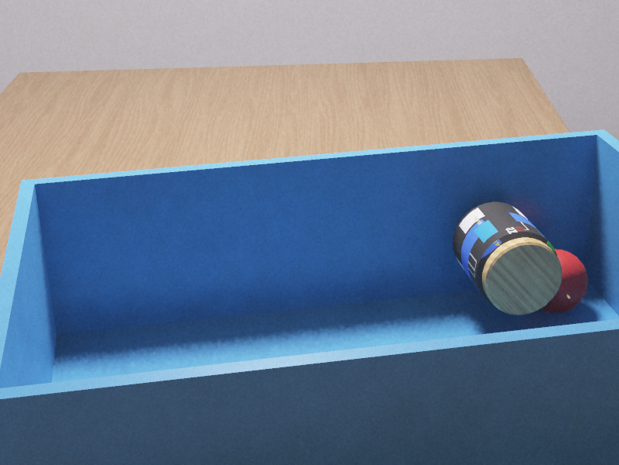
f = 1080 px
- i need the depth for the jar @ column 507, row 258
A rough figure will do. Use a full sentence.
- The estimated depth of the jar @ column 507, row 258 from the camera is 1.01 metres.
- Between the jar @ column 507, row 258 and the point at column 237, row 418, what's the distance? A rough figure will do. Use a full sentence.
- Going straight from the jar @ column 507, row 258 to the point at column 237, row 418 covers 0.38 metres.
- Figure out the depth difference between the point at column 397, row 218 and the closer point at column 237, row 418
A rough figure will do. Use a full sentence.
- The camera's distance to the point at column 397, row 218 is greater than its distance to the point at column 237, row 418 by 0.39 metres.
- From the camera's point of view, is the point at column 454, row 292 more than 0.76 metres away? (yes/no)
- Yes.
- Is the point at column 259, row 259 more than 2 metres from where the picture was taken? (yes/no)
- No.
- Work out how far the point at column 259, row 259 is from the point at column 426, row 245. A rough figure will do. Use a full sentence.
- The point at column 426, row 245 lies at a distance from the point at column 259, row 259 of about 0.18 metres.
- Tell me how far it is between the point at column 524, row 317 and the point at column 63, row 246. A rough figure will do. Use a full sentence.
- As the crow flies, the point at column 524, row 317 to the point at column 63, row 246 is 0.47 metres.
